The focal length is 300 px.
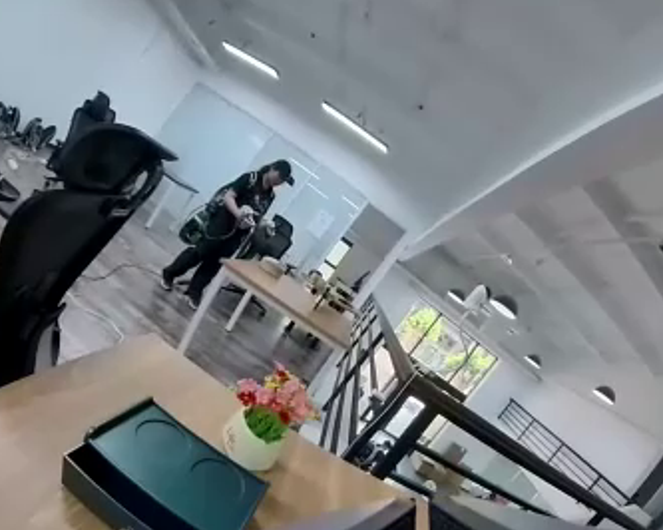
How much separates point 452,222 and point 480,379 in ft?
13.951

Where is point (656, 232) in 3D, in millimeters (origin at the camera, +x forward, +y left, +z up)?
(2145, -3391, 625)

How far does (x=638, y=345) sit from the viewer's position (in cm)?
330.6

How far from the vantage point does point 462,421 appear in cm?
97.7

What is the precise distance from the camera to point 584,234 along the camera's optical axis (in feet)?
10.198

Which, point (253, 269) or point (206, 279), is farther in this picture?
point (206, 279)

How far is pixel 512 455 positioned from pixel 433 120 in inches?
171.37

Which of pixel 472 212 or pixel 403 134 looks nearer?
pixel 472 212

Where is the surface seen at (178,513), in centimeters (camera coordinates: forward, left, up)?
(29.4, 21.4, -28.5)

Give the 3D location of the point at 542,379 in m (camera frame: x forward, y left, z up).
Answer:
(5.186, -4.594, -2.387)

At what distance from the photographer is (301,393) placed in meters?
0.566

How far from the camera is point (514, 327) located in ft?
18.955

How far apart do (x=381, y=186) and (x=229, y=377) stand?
424.7cm

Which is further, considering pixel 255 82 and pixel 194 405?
pixel 255 82

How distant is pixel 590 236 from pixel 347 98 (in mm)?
4417

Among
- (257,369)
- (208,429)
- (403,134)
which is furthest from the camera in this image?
(403,134)

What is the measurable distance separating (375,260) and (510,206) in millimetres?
3722

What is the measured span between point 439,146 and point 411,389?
14.319 feet

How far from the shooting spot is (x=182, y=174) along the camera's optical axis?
5455 mm

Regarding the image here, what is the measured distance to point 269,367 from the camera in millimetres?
2827

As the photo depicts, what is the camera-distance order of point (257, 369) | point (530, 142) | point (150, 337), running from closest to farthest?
point (150, 337), point (257, 369), point (530, 142)

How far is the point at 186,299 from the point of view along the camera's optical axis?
311.1 centimetres

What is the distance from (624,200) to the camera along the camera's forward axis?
235.1 cm
